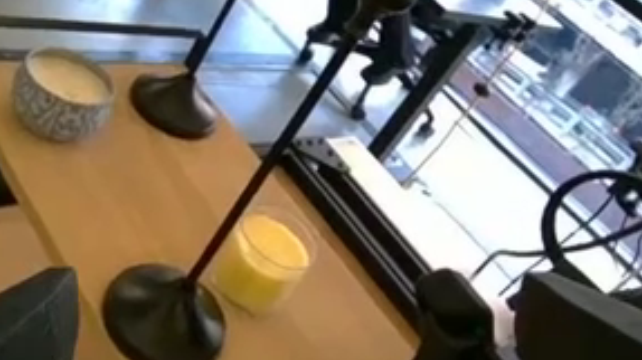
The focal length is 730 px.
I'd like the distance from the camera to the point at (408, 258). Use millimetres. Approximately 814 millimetres.
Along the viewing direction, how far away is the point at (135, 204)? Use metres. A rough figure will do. Approximately 0.44 metres.
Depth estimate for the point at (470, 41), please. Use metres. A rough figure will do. Approximately 2.24 metres.
